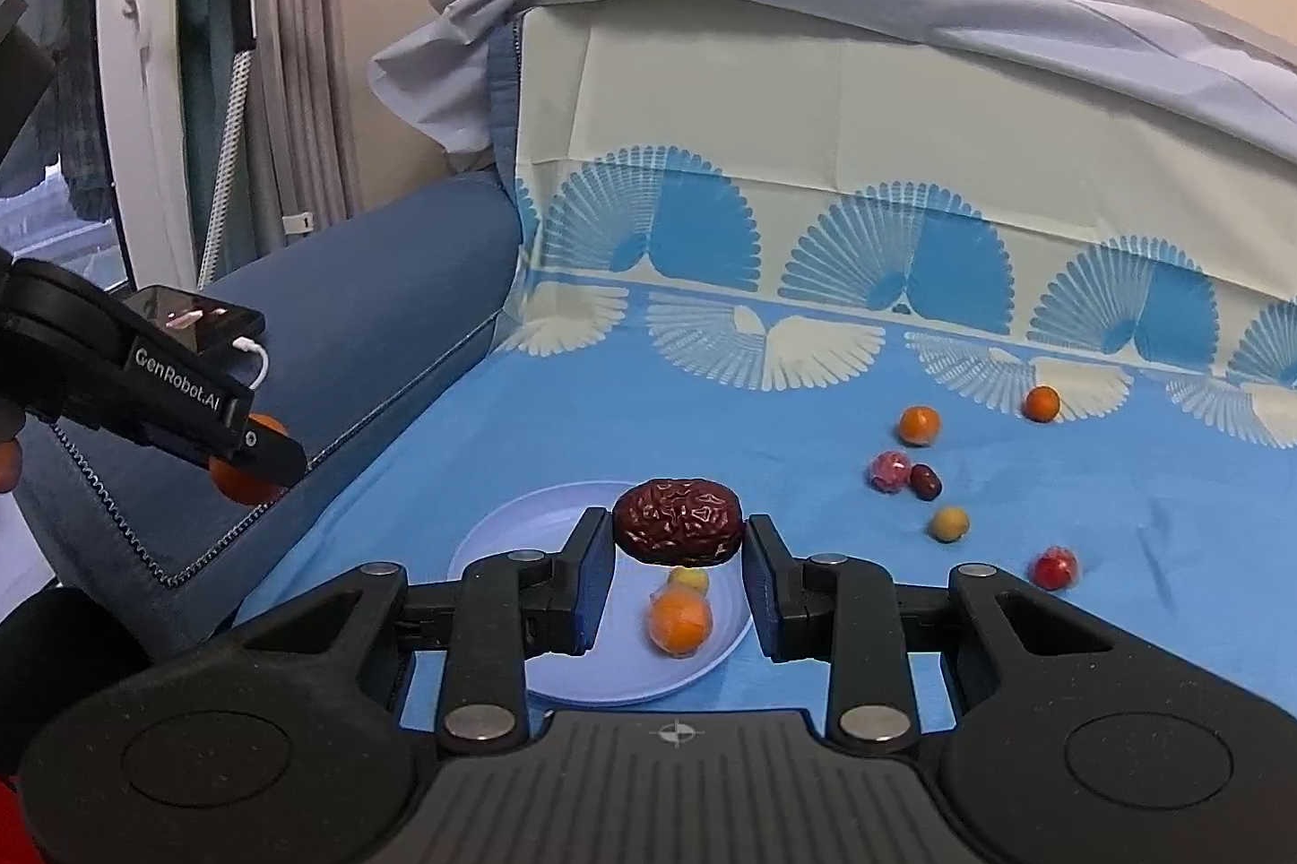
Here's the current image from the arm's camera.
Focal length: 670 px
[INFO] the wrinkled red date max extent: 27 mm
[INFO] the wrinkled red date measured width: 19 mm
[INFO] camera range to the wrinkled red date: 135 mm
